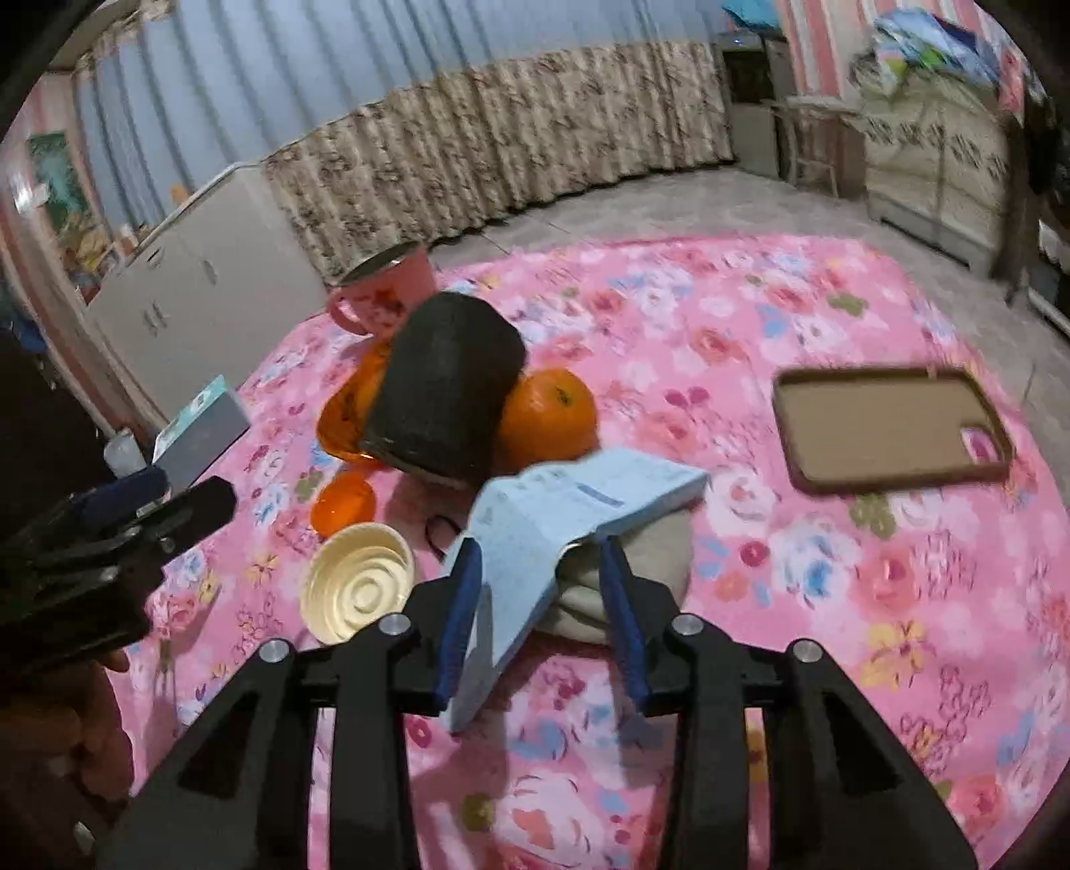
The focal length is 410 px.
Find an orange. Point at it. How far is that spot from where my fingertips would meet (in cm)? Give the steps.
Where the fingertips would meet: at (541, 553), depth ≈ 12.9 cm
Orange: at (549, 415), depth ≈ 17.3 cm
Ahead = object depth - fingertip depth = 17.3 - 12.9 = 4.4 cm
Right of the fingertips ≈ 0.4 cm
Down from the fingertips ≈ -4.7 cm
Total distance = sqrt(ahead^2 + right^2 + down^2) = sqrt(4.4^2 + 0.4^2 + (-4.7)^2) = 6.5 cm
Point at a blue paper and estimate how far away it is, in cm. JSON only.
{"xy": [569, 508], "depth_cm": 13.8}
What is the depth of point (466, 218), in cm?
206.7
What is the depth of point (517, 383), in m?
0.184
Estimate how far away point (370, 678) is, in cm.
5.9
